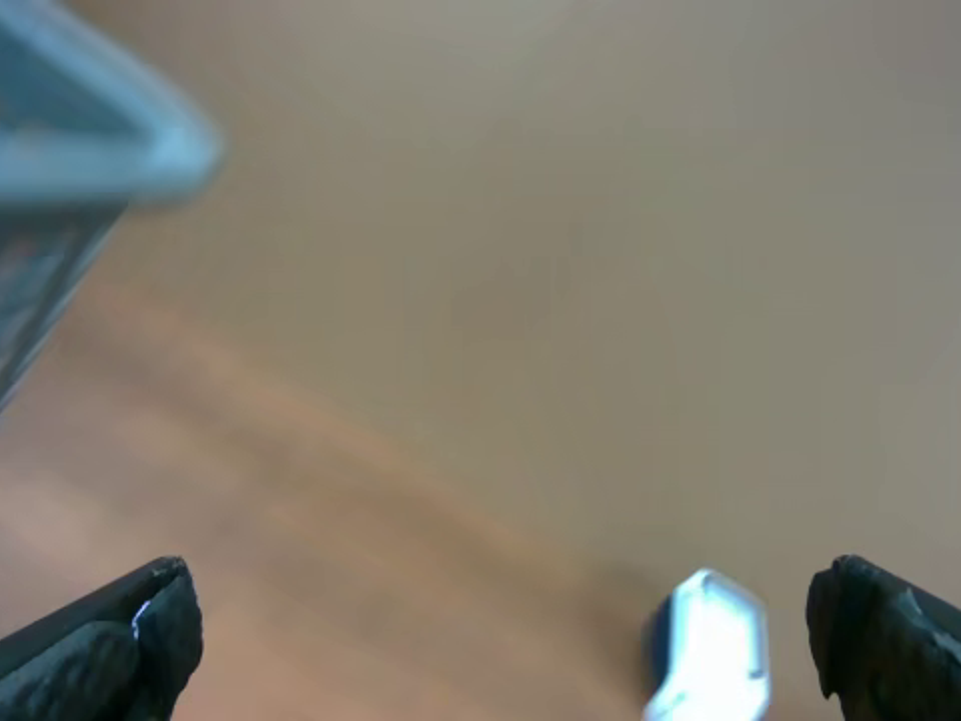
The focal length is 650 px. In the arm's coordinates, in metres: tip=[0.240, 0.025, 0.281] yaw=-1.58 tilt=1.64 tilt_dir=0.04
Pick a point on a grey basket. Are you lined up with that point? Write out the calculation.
Grey basket: at (61, 161)
Going straight down, the gripper lands: below the image
Offset right in the image ≈ -0.131 m
Offset up in the image ≈ 0.104 m
Image right, in the arm's axes = (cos(yaw), sin(yaw)) = (cos(-1.58), sin(-1.58)) = (-0.009, -1.000)
Image up, in the arm's axes = (-sin(yaw), cos(yaw)) = (1.000, -0.009)
Move = offset right × image right + offset up × image up = -0.131 × (-0.009, -1.000) + 0.104 × (1.000, -0.009) = (0.105, 0.130) m
Goal = tip + move = (0.240, 0.025) + (0.105, 0.130) = (0.345, 0.155) m
Distance to move = √(0.105² + 0.130²) = 0.167 m
Lined up (within 0.02 m)? 0.167 ≥ 0.02, so no
